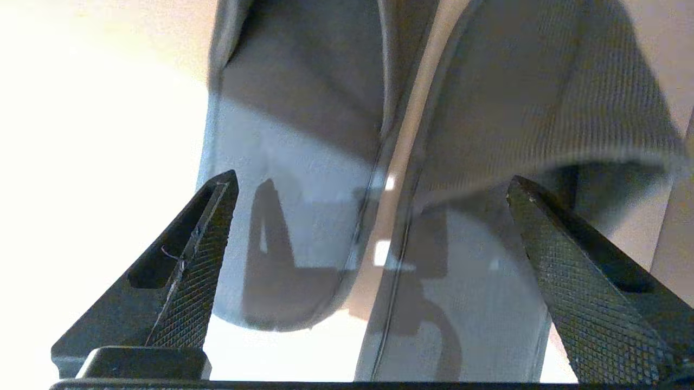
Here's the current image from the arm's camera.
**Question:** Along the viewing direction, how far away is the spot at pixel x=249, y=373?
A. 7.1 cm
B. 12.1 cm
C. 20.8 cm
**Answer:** C. 20.8 cm

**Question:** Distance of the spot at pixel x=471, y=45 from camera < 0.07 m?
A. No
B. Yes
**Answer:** A. No

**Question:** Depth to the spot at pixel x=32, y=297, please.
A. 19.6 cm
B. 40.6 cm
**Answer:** A. 19.6 cm

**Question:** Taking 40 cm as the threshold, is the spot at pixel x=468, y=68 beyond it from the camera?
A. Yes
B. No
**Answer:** B. No

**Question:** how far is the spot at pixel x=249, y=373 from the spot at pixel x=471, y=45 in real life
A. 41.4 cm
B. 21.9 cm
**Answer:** B. 21.9 cm

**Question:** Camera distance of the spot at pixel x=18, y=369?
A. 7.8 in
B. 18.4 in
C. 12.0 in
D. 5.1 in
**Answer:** A. 7.8 in

